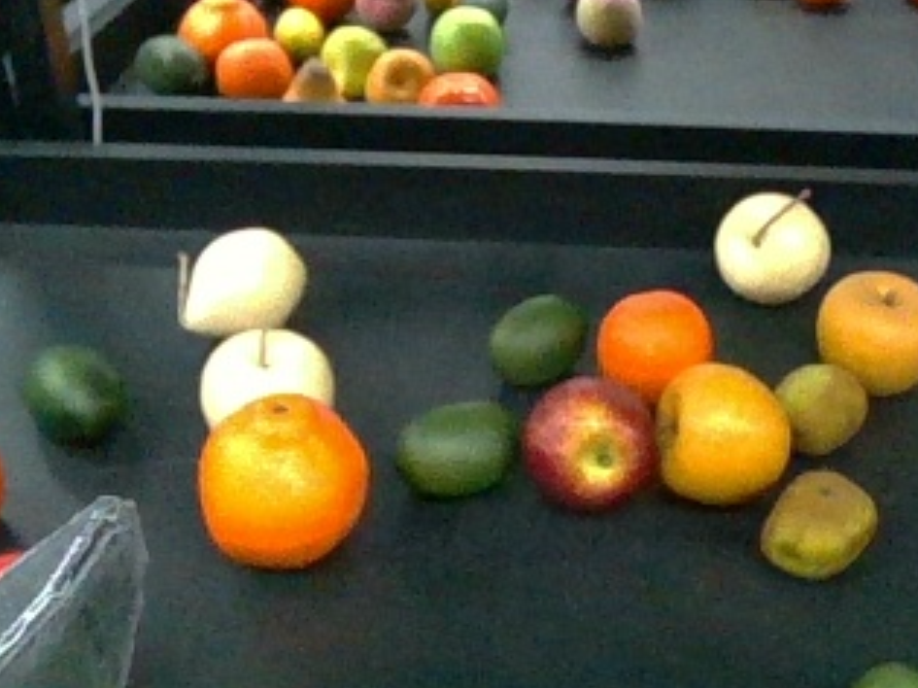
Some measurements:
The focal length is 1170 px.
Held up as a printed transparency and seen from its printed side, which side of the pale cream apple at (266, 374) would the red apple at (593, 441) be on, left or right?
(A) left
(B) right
B

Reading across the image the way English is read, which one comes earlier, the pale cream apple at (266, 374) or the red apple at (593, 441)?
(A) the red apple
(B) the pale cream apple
B

